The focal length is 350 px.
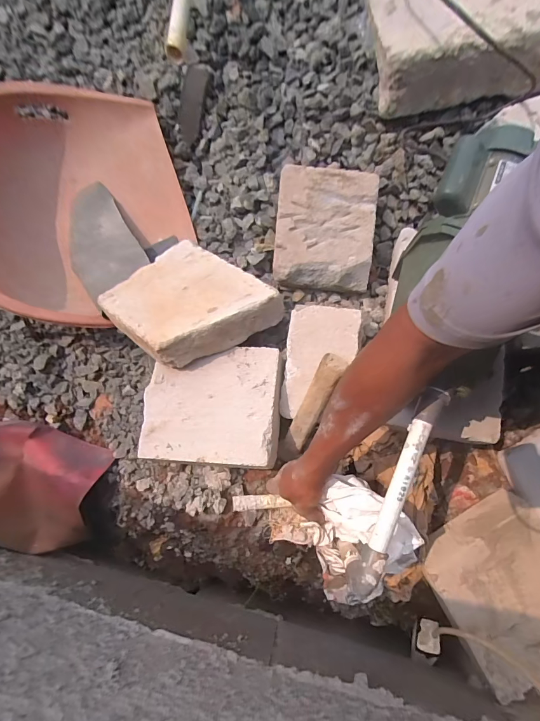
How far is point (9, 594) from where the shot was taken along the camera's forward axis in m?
0.538

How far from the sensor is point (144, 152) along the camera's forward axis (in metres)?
0.715

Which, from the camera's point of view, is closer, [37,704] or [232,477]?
[37,704]

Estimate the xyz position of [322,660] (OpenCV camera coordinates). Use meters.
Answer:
(0.089, 0.480, 0.529)

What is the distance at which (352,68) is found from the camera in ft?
2.097

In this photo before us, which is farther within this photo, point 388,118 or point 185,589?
point 185,589

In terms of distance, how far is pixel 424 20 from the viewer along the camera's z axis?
1.741 feet

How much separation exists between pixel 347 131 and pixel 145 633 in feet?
2.841

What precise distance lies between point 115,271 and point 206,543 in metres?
0.504

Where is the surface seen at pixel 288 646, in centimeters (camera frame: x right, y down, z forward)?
(3.6, 47.3, 55.5)

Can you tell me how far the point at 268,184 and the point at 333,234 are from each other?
166 millimetres

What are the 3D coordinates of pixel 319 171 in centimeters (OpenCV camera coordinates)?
(9.1, -30.8, 59.7)

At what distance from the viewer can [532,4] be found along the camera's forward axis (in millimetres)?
494

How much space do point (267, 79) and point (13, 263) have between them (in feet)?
1.848

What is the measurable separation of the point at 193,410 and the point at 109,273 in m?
0.277

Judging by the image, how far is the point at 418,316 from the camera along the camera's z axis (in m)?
0.279

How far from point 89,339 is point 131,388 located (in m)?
0.134

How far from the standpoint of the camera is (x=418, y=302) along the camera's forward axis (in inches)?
11.00

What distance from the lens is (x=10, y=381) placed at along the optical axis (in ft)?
2.438

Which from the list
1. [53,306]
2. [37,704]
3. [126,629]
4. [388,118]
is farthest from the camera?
[53,306]

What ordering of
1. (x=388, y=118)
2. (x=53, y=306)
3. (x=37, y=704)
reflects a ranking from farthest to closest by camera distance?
1. (x=53, y=306)
2. (x=388, y=118)
3. (x=37, y=704)

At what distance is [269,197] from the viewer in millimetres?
676

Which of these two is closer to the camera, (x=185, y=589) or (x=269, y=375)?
(x=269, y=375)
